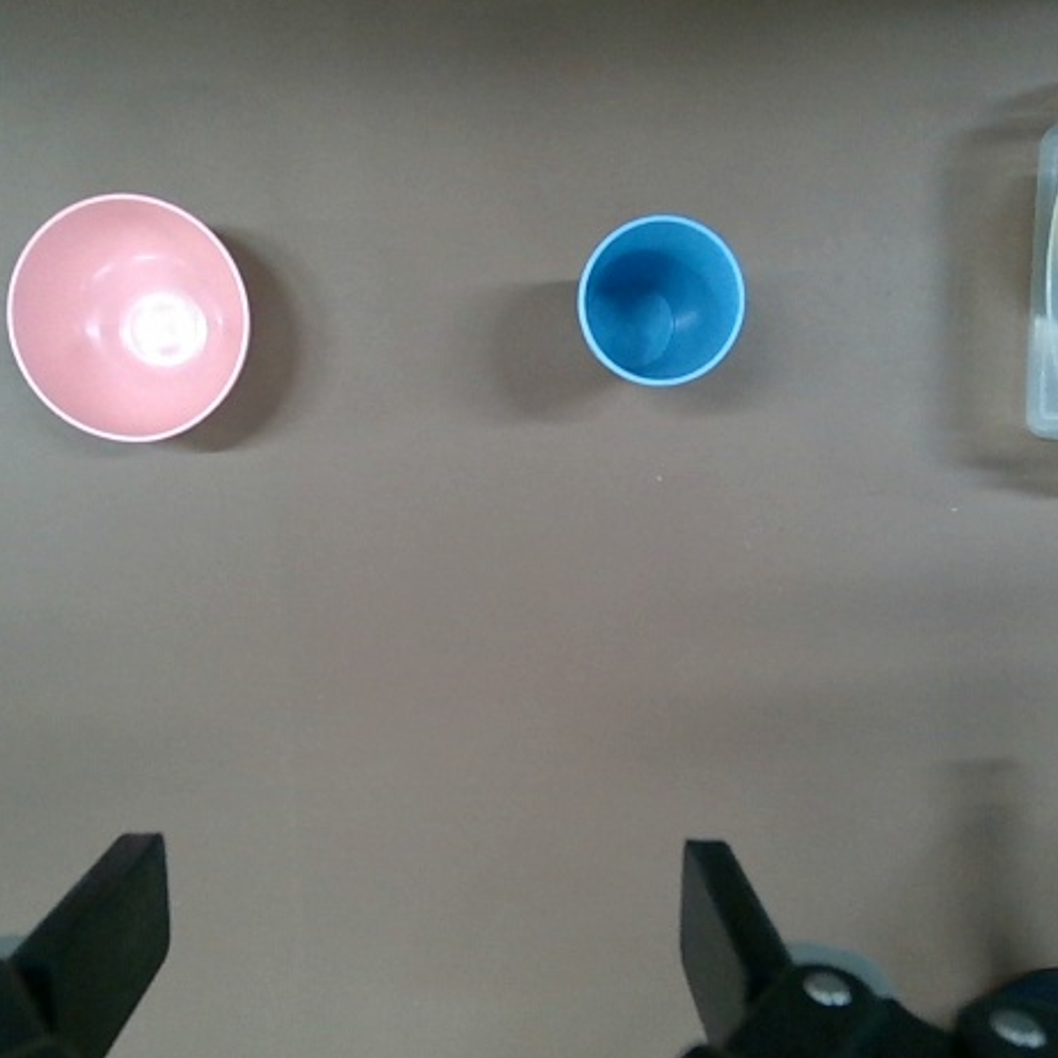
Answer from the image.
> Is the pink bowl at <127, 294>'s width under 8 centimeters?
No
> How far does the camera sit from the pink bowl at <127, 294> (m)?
About 0.526 meters
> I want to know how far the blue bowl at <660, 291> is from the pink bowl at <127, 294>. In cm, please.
About 31.8 centimeters
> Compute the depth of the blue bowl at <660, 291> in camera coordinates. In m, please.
About 0.529 meters
